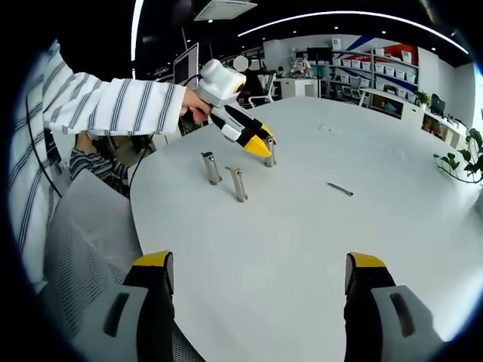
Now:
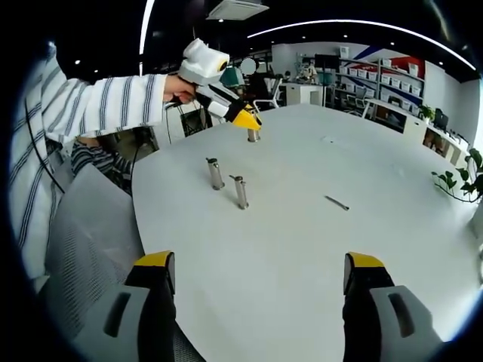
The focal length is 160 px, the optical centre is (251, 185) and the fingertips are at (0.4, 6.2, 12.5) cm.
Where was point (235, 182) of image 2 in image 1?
[232, 173]
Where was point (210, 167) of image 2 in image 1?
[206, 161]
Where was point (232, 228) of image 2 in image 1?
[231, 222]
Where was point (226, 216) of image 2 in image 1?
[225, 210]
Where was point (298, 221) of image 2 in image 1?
[300, 211]
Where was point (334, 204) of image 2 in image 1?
[337, 191]
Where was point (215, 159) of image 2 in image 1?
[210, 152]
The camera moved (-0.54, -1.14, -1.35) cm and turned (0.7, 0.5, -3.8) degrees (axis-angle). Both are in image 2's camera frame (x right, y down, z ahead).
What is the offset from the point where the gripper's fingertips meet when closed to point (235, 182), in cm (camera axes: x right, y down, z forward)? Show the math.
Match in image 1: (232, 173)
Lens distortion: small
With the camera's turn undone = (232, 173) rotated by (-0.7, -0.5, 3.8) degrees = (231, 174)
Disparity in y = 174 - 182 = -8 px, too small to triangulate
Depth ≈ 25.0 cm
Right of the camera = (x - centre x) × depth / focal length = (235 - 251) × 25.0 / 160 = -2.5 cm
Down from the camera = (y - centre y) × depth / focal length = (182 - 185) × 25.0 / 160 = -0.5 cm
From the fingertips = (right, down, depth) - fingertips = (-2.5, -0.5, 25.0) - (0.4, 6.2, 12.5) = (-2.9, -6.7, 12.5) cm
Between the fingers? no
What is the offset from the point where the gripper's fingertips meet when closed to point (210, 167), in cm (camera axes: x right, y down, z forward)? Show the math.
Match in image 1: (206, 161)
Lens distortion: small
With the camera's turn undone = (206, 161) rotated by (-0.7, -0.5, 3.8) degrees = (206, 160)
Disparity in y = 160 - 167 = -7 px, too small to triangulate
Depth ≈ 30.2 cm
Right of the camera ≈ -7.9 cm
Down from the camera ≈ -3.5 cm
From the fingertips = (right, down, depth) - fingertips = (-7.9, -3.5, 30.2) - (0.4, 6.2, 12.5) = (-8.3, -9.7, 17.7) cm
Between the fingers? no
